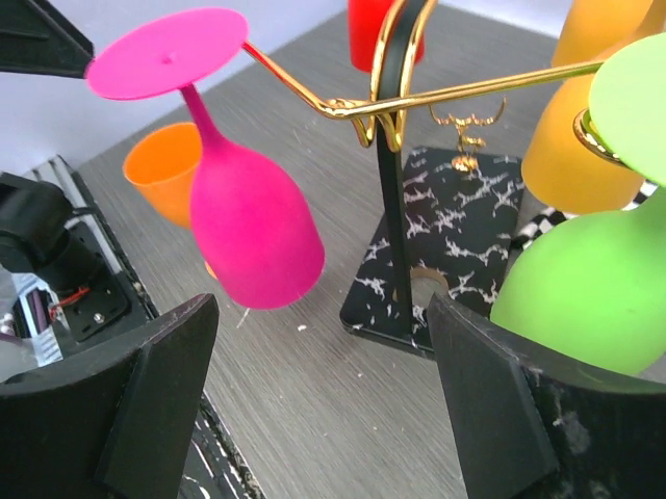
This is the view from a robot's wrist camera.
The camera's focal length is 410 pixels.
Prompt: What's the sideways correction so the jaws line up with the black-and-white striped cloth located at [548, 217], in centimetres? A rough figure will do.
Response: right: 23 centimetres

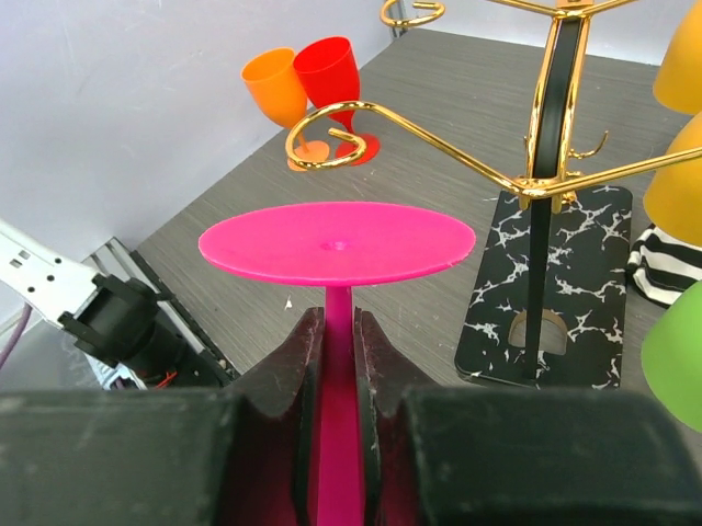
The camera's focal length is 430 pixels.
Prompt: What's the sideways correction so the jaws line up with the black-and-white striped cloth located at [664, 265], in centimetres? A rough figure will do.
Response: right: 31 centimetres

